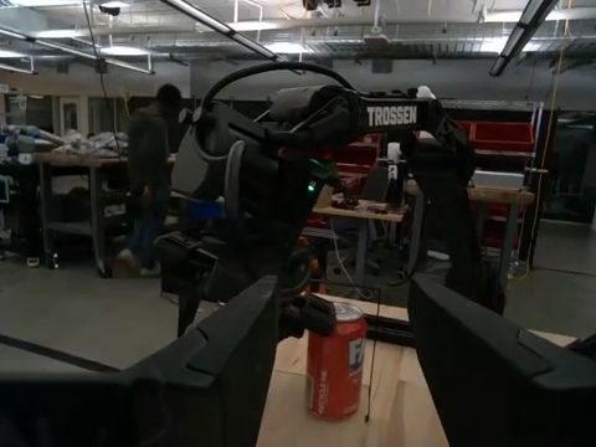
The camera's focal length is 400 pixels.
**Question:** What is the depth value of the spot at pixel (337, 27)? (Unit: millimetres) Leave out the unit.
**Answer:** 4489

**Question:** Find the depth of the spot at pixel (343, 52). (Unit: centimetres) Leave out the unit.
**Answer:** 493.5

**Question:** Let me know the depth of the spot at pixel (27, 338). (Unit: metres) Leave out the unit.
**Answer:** 2.349

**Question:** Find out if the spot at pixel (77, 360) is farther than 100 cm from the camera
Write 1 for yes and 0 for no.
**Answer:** 1

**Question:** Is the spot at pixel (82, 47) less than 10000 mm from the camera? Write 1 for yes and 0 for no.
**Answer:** 1

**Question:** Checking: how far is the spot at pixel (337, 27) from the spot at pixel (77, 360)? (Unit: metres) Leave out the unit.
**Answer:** 4.071

